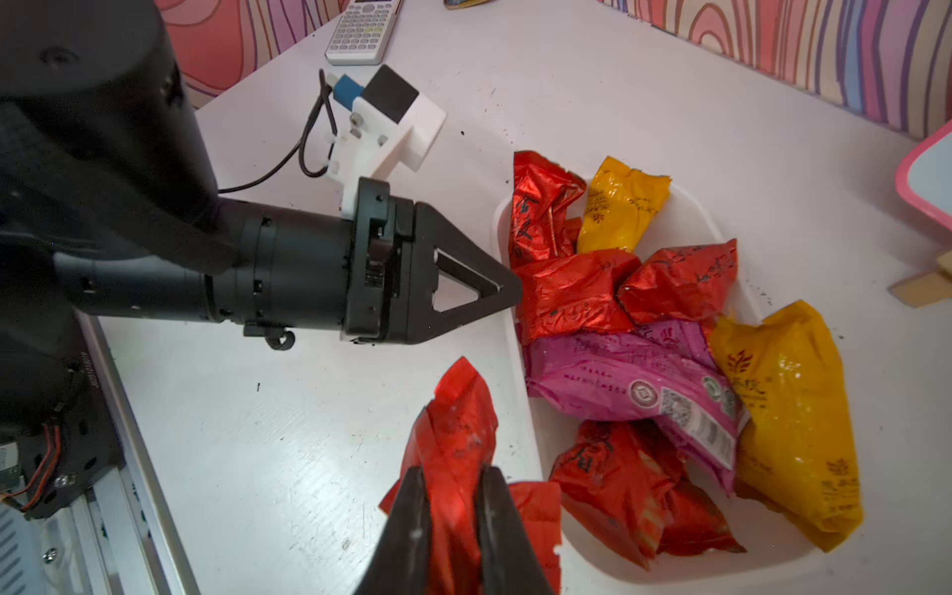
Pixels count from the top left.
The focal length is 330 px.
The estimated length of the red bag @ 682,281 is 2.9 inches.
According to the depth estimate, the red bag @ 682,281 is 8.1 inches from the camera.
